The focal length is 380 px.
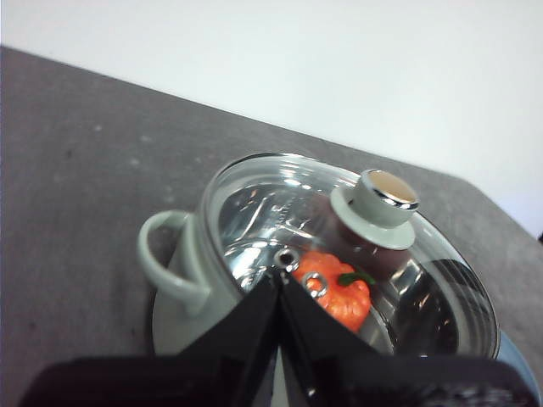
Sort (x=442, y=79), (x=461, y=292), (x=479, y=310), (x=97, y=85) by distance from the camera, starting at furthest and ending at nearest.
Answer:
(x=442, y=79), (x=97, y=85), (x=461, y=292), (x=479, y=310)

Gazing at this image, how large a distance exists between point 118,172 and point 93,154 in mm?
42

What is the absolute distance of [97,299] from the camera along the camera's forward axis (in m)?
0.325

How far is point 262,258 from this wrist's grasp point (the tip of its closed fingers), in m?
0.237

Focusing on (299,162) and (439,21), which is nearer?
(299,162)

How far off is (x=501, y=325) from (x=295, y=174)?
419mm

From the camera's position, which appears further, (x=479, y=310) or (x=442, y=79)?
(x=442, y=79)

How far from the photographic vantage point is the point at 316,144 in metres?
0.859

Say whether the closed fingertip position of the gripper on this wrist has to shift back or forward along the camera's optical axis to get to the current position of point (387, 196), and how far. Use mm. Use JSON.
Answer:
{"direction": "forward", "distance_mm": 125}

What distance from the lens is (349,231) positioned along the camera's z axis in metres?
0.267

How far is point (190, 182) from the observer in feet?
1.722

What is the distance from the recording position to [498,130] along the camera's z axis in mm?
1062

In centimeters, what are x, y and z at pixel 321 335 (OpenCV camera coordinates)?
(1.0, 2.9, 8.6)

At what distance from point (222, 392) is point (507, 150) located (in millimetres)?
1285

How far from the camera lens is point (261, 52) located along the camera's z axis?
738mm

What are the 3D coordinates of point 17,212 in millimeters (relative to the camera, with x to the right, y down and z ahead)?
(-244, 8, 363)

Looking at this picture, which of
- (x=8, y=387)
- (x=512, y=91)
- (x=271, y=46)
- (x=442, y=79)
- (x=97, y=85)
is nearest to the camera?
(x=8, y=387)

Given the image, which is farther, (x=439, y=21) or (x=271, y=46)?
(x=439, y=21)

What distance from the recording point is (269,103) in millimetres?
813

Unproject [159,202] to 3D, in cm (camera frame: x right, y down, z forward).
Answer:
(-14.2, -0.2, 46.3)

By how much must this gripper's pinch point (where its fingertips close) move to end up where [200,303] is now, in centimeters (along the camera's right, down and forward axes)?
(-4.5, 3.2, 9.4)

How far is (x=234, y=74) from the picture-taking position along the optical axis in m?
0.749

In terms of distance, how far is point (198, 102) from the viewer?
2.506ft

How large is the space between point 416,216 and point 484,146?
2.810 feet

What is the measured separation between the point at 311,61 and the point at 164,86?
0.294m

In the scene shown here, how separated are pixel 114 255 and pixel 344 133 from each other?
67.6 cm

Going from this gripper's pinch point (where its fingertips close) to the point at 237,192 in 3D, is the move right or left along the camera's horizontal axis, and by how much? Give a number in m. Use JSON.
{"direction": "left", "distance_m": 0.034}
